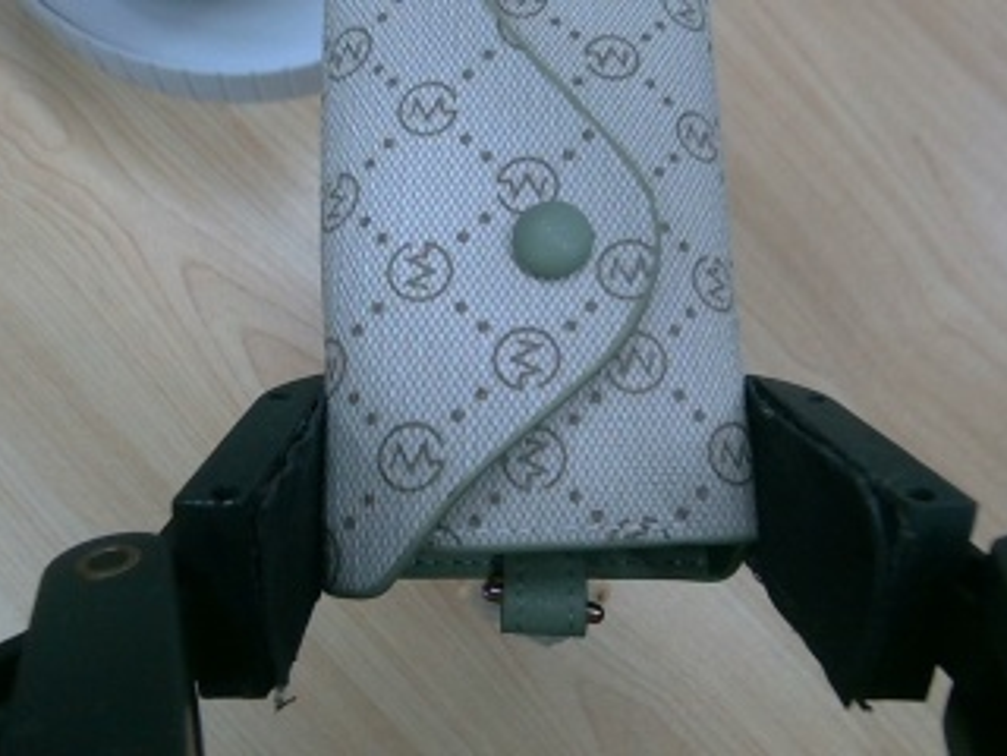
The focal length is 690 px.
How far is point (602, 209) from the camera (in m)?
0.084
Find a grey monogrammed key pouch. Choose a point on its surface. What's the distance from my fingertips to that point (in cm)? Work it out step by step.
Where the fingertips would meet: pixel (534, 417), depth ≈ 11.2 cm
Grey monogrammed key pouch: pixel (539, 433), depth ≈ 8.2 cm
Ahead = object depth - fingertip depth = 8.2 - 11.2 = -3.0 cm
Right of the fingertips ≈ -0.2 cm
Down from the fingertips ≈ 0.0 cm
Distance = √(ahead² + right² + down²) = √((-3.0)² + (-0.2)² + 0.0²) = 3.0 cm
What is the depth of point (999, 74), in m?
0.258
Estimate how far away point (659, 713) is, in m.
0.206
